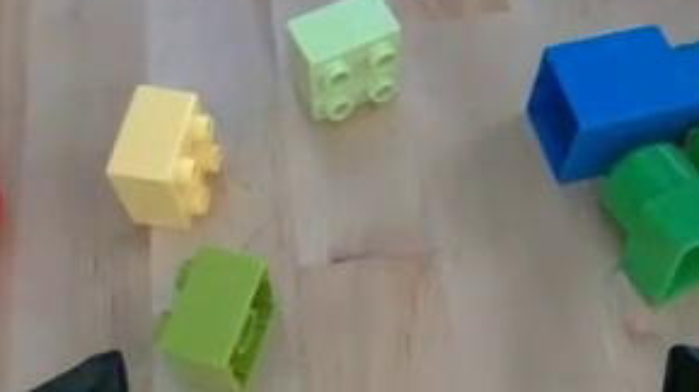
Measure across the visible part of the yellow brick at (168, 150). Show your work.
True size ≈ 4.2 cm
Edges: (146, 222), (186, 93)
Size in the image = √((186 - 146)² + (222 - 93)²) = 135 px
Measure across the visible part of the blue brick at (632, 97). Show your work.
True size ≈ 3.6 cm
Edges: (604, 35), (652, 141)
Size in the image = √((652 - 604)² + (141 - 35)²) = 116 px
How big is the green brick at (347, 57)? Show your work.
True size ≈ 3.6 cm
Edges: (295, 78), (401, 37)
Size in the image = √((401 - 295)² + (78 - 37)²) = 114 px
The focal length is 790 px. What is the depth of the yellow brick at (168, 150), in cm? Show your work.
Distance from the camera = focal length × true size / size in the image = 790 × 4.2 / 135 = 24.6 cm
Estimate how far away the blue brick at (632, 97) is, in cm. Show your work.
Distance from the camera = focal length × true size / size in the image = 790 × 3.6 / 116 = 24.5 cm
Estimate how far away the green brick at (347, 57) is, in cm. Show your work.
Distance from the camera = focal length × true size / size in the image = 790 × 3.6 / 114 = 24.9 cm
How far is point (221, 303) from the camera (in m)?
0.209
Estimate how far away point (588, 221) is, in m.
0.251
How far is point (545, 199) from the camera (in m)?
0.255
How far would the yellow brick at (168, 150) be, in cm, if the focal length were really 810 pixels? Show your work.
Distance from the camera = focal length × true size / size in the image = 810 × 4.2 / 135 = 25.2 cm
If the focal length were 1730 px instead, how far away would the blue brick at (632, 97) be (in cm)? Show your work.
Distance from the camera = focal length × true size / size in the image = 1730 × 3.6 / 116 = 53.7 cm
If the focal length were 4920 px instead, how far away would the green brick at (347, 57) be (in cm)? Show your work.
Distance from the camera = focal length × true size / size in the image = 4920 × 3.6 / 114 = 155.4 cm
